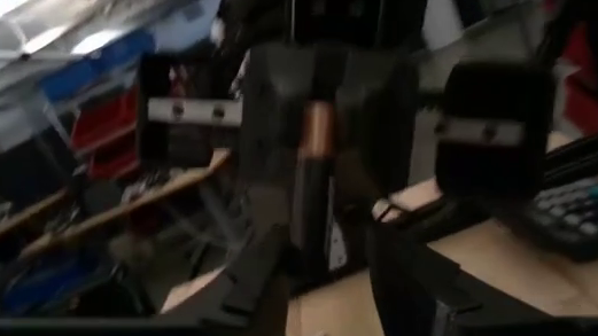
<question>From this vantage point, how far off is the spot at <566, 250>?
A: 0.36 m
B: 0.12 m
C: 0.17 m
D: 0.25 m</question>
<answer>A</answer>
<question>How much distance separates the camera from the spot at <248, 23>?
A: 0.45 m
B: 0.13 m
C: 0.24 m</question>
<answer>C</answer>
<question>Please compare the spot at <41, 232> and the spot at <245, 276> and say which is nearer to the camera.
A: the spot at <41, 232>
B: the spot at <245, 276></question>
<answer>B</answer>
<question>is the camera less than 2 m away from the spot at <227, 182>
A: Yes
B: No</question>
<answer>B</answer>
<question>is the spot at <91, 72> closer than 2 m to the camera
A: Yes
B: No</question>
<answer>B</answer>
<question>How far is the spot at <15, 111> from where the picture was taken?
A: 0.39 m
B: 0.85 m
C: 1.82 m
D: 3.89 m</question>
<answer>D</answer>
